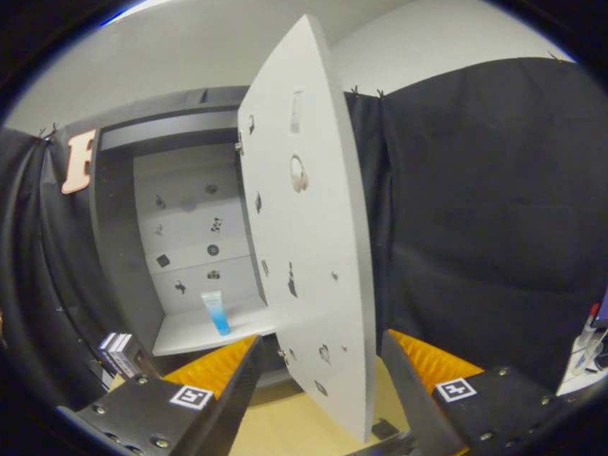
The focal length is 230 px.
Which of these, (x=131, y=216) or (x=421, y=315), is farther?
(x=421, y=315)

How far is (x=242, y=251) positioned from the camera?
0.778 metres

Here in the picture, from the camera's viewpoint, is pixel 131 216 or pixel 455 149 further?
pixel 455 149

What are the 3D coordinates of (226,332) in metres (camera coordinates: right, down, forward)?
(-0.201, 0.294, 0.509)

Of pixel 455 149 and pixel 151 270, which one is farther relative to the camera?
pixel 455 149

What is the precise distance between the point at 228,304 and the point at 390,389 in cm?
61.3

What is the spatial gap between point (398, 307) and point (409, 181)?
2.751ft

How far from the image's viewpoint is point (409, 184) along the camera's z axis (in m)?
1.076

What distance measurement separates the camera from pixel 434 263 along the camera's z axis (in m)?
0.983

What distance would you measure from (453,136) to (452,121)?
87 mm

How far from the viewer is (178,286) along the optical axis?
67.9 cm

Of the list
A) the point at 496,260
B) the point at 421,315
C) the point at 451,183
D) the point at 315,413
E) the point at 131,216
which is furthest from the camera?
the point at 421,315

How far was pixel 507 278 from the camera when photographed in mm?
626

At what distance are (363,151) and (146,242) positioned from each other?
109.5cm

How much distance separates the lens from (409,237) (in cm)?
112.4

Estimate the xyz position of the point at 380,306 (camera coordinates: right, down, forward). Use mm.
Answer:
(453, 533, 1272)

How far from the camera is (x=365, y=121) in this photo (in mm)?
1128

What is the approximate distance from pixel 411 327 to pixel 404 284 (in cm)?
32.2

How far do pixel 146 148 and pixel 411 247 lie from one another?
123.6 centimetres

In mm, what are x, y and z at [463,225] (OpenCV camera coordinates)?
(663, -26, 820)

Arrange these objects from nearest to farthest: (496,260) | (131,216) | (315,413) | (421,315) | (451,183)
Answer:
1. (315,413)
2. (131,216)
3. (496,260)
4. (451,183)
5. (421,315)

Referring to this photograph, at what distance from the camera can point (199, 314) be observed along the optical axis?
2.116 ft

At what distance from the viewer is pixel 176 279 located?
26.64 inches
